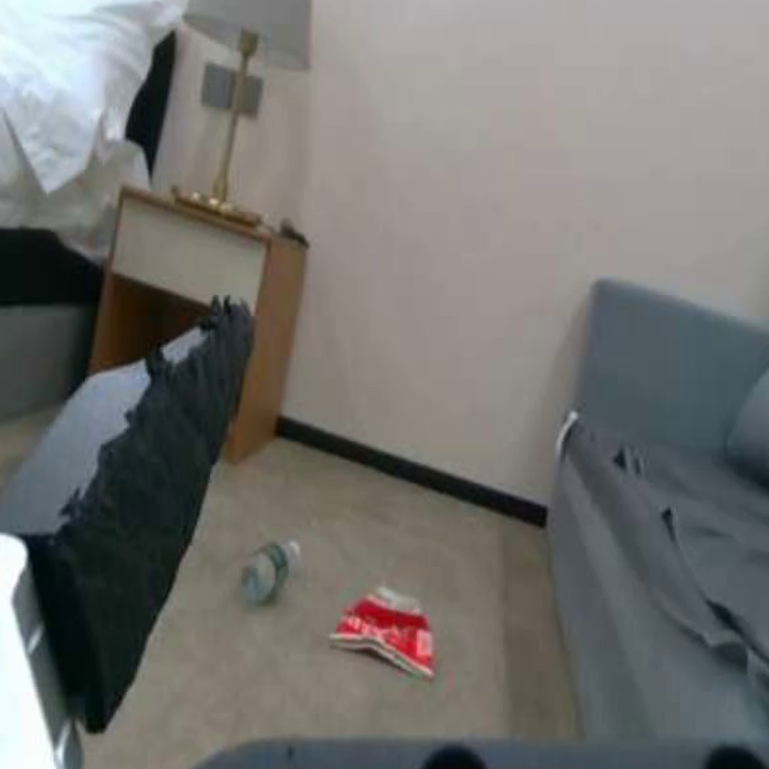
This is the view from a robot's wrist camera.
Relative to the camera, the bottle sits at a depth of 108.2 centimetres.
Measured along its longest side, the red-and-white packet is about 14.9 centimetres.
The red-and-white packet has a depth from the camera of 106.4 centimetres.
